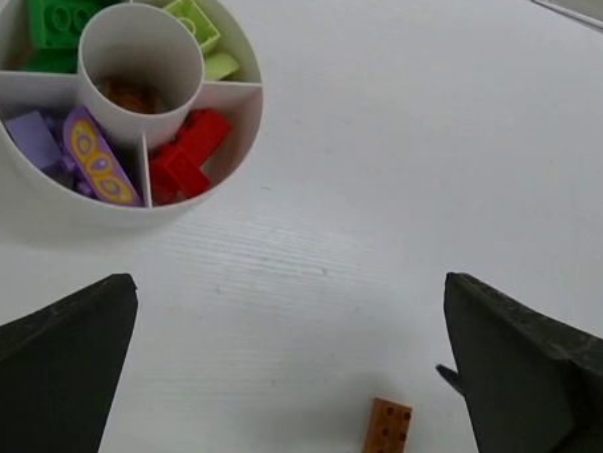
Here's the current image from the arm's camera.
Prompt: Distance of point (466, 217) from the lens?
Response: Around 48.7 cm

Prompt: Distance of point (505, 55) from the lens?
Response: Around 54.6 cm

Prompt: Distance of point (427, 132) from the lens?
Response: Around 48.4 cm

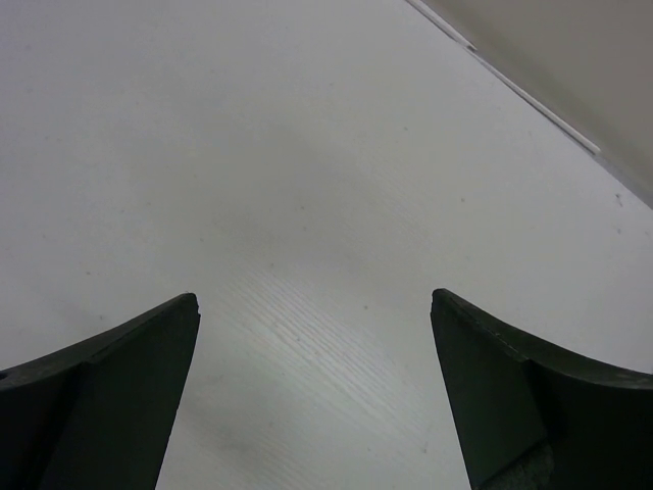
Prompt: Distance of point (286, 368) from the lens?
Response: Around 31.3 cm

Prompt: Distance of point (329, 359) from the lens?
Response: Around 32.4 cm

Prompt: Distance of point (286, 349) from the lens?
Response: Around 31.7 cm

